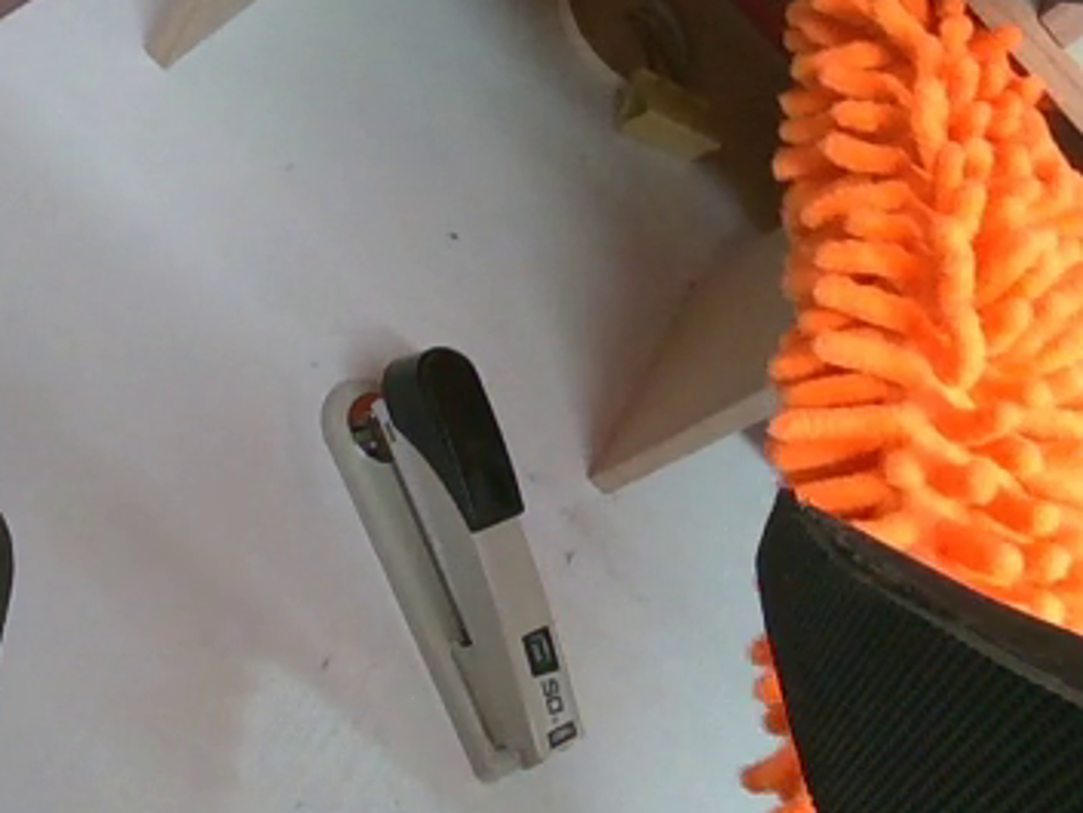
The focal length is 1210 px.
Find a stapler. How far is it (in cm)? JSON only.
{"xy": [412, 437], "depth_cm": 41.6}
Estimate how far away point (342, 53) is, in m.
0.535
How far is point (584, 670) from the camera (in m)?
0.471
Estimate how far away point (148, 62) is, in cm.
47.6
